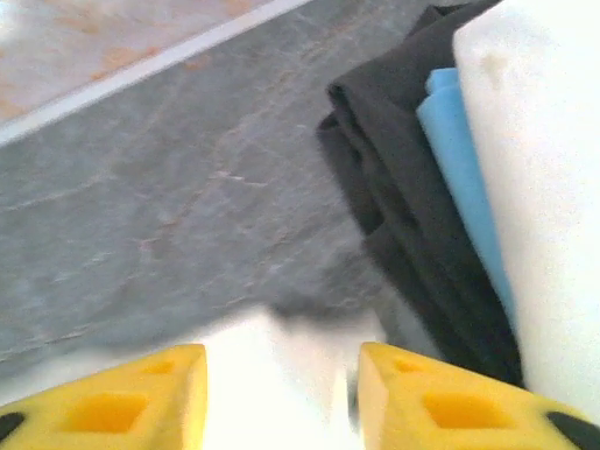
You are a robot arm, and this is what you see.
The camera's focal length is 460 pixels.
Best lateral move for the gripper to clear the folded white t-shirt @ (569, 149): left.
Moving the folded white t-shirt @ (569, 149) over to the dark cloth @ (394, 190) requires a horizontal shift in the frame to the left.
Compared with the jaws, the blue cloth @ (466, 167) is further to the right in the image.
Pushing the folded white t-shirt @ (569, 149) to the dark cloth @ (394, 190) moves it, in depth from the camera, farther
